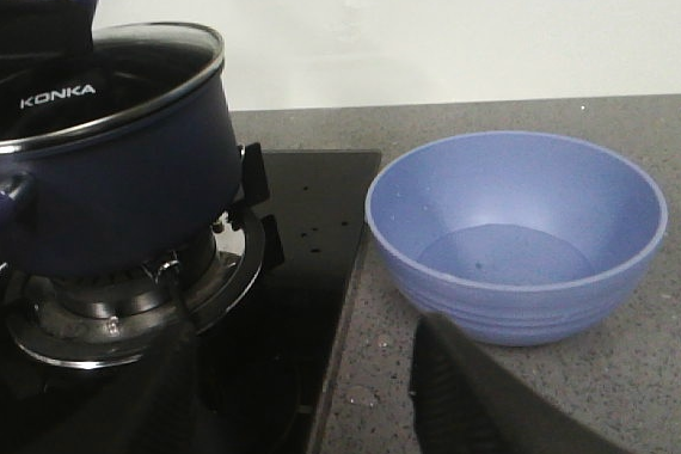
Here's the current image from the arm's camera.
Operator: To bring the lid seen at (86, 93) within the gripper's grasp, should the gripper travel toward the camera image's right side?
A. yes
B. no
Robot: B.
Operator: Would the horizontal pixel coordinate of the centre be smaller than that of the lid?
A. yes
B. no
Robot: B.
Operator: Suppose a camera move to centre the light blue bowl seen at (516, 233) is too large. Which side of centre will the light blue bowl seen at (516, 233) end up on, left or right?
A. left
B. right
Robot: A.
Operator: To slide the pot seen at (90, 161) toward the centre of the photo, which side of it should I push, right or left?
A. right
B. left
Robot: B.
